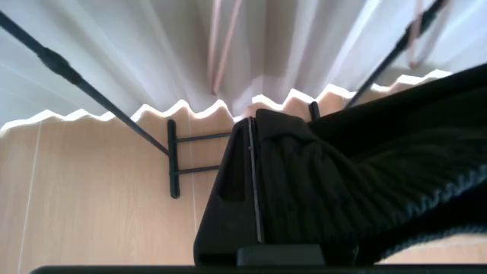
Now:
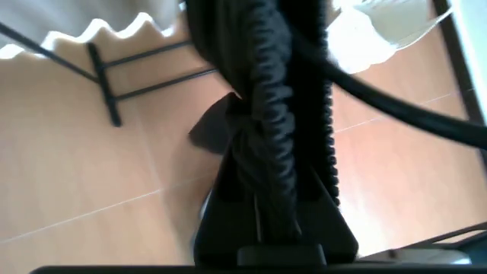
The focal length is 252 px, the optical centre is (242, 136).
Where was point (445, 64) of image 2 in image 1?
out of view
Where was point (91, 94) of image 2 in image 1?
[159, 163]
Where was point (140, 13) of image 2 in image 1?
[218, 100]
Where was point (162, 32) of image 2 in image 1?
[233, 118]
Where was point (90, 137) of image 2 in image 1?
[147, 202]
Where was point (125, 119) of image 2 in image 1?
[182, 192]
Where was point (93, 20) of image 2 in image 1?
[180, 100]
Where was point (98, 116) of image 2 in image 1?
[159, 183]
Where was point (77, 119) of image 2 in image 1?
[140, 183]
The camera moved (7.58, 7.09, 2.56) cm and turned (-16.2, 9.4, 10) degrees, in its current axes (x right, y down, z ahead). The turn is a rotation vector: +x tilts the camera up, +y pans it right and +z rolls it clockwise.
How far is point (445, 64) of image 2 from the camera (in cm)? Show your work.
Same point in image 1: out of view, so can't triangulate
Depth ≈ 136.1 cm
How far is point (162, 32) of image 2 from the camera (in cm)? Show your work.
Same point in image 1: (233, 118)
Lens distortion: small
With the camera's turn undone = (233, 118) rotated by (16.2, -9.4, -10) degrees = (179, 48)
Parallax in x = 179 − 162 = 17 px
Pixels from centre = 179 − 242 = -63 px
Depth = (focal length × move right − pixels from centre × move ahead) / parallax = (252 × 7.58 − (-63) × 2.56) / 17 = (1910.16 − (-161.28)) / 17 = 2071.44 / 17 = 121.8 cm
